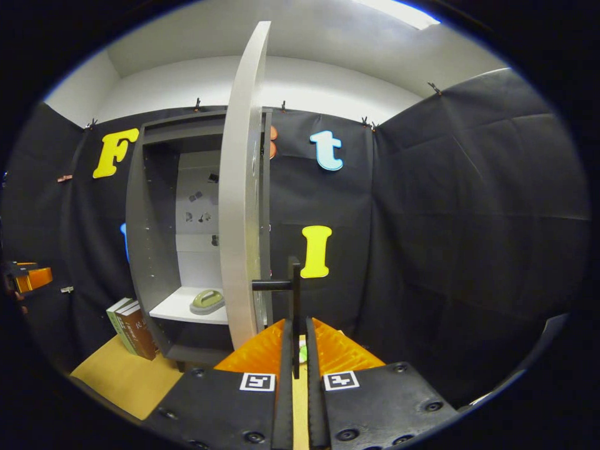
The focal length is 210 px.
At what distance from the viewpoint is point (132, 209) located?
0.411 meters

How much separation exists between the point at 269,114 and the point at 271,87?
2.683 ft

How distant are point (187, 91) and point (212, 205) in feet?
2.733

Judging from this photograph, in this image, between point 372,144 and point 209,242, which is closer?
point 209,242

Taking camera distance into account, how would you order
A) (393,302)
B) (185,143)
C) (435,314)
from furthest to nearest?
1. (393,302)
2. (435,314)
3. (185,143)

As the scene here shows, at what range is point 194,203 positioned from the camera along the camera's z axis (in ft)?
2.162

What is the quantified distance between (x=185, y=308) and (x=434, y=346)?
39.24 inches

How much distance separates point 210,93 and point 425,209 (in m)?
1.287

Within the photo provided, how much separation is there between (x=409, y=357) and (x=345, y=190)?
42.63 inches

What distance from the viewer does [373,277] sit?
1079 mm

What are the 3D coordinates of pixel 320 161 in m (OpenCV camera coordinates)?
(0.108, -0.376, 0.997)

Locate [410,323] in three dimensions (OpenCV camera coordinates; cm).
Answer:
(54.9, 54.0, 76.1)

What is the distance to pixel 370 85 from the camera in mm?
1160

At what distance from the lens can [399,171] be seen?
2.973 feet

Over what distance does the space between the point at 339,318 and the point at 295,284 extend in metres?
1.175

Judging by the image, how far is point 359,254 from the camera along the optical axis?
1.112m

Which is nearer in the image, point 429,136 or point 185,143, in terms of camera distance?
point 185,143

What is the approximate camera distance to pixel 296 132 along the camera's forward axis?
960 mm

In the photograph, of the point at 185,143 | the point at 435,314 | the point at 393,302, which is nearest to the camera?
the point at 185,143

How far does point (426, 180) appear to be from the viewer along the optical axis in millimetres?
735

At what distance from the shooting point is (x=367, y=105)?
114.2cm

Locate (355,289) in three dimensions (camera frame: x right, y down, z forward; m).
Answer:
(0.340, 0.435, 1.118)
